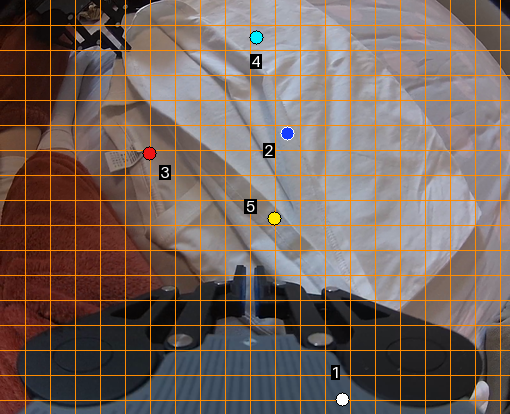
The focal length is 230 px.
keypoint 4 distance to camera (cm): 25
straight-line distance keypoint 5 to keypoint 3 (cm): 14
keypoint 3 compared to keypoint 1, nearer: keypoint 1
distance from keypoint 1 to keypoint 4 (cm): 34
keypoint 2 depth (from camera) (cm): 21
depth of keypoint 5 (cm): 19
